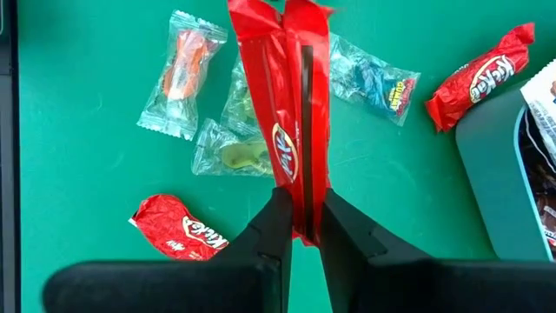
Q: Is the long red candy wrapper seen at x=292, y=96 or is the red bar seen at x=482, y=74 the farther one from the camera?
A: red bar
